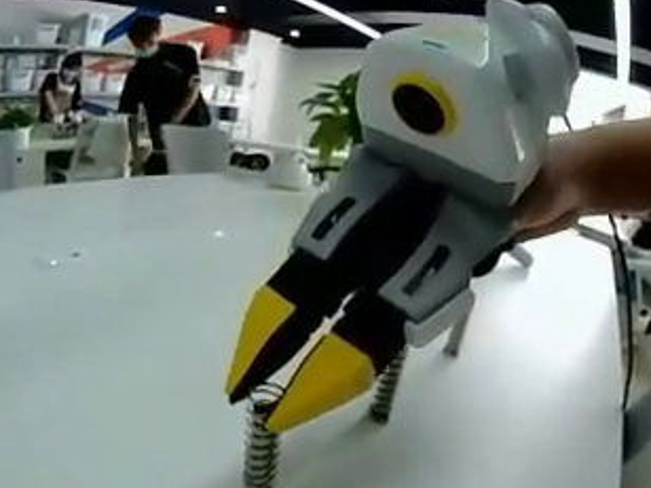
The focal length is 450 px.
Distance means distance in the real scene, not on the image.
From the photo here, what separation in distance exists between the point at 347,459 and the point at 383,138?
0.172m

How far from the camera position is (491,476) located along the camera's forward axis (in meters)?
0.228

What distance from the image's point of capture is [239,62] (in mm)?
5930

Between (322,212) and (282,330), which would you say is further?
(322,212)

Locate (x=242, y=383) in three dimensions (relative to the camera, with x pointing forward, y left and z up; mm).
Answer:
(172, 34, -56)

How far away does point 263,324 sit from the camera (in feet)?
0.589

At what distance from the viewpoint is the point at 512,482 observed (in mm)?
223

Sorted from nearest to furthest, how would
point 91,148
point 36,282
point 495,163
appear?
point 495,163
point 36,282
point 91,148

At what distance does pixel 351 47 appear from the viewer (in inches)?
241.39

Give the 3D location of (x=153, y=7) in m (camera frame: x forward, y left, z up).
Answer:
(4.776, 2.076, 3.072)

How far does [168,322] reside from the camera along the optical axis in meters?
0.360

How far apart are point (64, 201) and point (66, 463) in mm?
763

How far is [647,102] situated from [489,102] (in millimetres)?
5590

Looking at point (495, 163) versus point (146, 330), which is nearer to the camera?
point (495, 163)

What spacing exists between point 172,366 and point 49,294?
0.184 metres

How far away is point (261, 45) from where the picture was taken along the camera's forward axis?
6192 millimetres

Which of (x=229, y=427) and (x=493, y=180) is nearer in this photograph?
(x=493, y=180)

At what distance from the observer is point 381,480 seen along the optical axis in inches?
8.49

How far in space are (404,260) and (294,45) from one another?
707.4cm

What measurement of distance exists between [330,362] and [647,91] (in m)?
5.688

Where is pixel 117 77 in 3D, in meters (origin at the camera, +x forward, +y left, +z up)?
(4.489, 2.313, 2.004)

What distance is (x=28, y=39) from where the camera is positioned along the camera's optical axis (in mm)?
3705

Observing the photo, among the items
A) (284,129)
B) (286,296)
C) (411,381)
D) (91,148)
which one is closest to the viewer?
(286,296)
